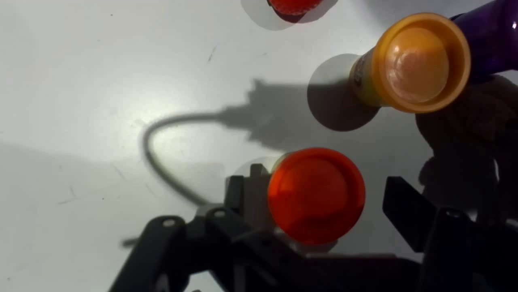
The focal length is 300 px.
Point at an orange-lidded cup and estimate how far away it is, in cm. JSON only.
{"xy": [410, 74], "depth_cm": 15.4}
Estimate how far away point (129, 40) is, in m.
0.19
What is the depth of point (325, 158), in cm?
15.6
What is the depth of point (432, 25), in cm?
14.7
